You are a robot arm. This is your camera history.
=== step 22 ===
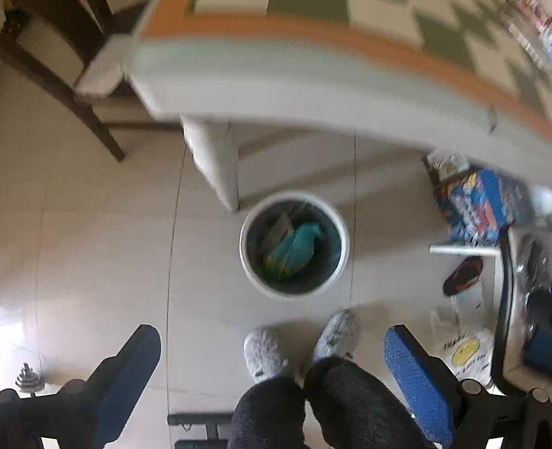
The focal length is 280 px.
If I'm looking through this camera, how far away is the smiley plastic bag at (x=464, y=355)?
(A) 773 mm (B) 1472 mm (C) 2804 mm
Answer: A
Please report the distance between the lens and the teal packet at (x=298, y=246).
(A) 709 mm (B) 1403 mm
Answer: A
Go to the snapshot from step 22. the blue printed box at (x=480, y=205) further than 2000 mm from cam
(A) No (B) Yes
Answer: A
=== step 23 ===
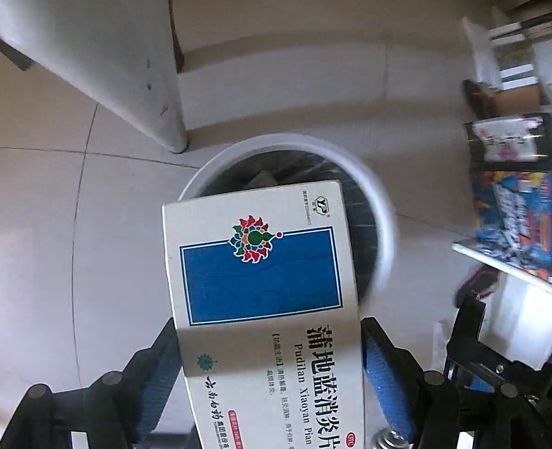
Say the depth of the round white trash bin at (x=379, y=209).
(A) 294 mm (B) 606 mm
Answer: A
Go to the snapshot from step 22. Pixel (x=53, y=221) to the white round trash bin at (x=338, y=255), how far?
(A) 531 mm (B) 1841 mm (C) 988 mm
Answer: C
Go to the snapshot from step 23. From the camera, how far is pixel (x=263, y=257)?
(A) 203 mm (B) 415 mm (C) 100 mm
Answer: C
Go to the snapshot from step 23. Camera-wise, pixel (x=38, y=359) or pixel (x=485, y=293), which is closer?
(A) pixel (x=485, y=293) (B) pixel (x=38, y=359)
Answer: B
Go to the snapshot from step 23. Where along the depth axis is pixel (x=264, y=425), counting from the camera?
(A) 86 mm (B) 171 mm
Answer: A
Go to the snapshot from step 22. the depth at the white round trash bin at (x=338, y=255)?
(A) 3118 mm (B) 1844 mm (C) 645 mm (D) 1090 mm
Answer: C
